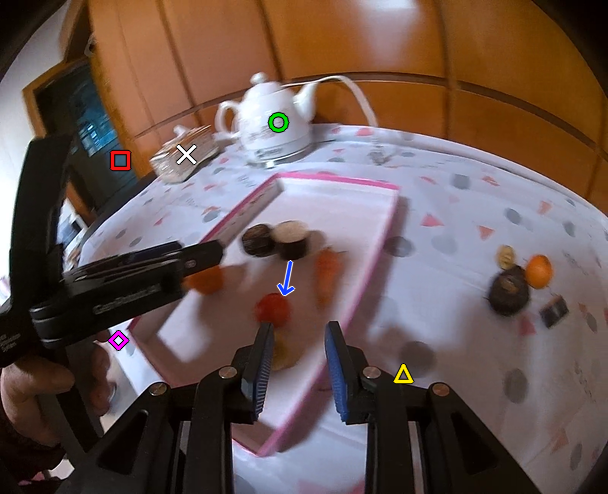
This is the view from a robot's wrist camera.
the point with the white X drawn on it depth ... 51.5 cm.
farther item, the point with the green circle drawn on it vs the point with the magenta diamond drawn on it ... The point with the green circle drawn on it.
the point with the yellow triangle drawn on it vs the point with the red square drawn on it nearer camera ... The point with the yellow triangle drawn on it.
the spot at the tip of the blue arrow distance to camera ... 21.9 cm.
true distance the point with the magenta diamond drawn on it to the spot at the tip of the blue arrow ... 22.9 cm.
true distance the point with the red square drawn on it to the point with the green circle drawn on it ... 403.6 cm.
